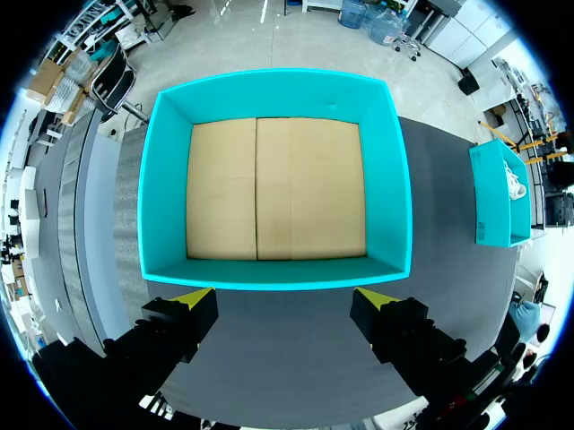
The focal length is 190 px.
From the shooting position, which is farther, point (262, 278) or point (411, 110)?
point (411, 110)

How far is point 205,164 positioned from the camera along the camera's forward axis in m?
0.342

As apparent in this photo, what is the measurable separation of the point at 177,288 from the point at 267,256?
21.9cm

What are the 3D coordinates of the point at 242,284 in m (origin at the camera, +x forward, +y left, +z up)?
(0.209, 0.050, -0.076)

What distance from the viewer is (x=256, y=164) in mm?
344

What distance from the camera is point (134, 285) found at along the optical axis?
0.346 m

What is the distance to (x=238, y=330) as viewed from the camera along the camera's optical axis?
34.6cm

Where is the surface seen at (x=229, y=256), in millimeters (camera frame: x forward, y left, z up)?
(341, 106, -70)

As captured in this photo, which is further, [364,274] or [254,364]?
[254,364]

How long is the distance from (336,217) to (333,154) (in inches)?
4.82

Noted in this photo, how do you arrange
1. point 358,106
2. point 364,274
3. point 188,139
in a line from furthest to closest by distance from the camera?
point 188,139 → point 358,106 → point 364,274

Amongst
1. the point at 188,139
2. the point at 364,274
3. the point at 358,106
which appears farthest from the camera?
the point at 188,139

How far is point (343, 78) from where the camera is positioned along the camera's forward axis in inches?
8.56

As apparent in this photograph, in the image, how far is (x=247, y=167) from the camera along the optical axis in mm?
342

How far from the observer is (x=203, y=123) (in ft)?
1.115

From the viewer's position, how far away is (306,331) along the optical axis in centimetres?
34.7

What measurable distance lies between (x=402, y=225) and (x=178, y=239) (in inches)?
14.56

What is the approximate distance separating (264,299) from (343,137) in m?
0.360

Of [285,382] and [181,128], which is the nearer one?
[181,128]

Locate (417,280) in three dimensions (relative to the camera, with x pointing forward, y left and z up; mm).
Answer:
(350, -310, -144)

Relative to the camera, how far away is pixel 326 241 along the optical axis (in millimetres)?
345

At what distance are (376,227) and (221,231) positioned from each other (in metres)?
0.280

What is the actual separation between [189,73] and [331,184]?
1.555 ft
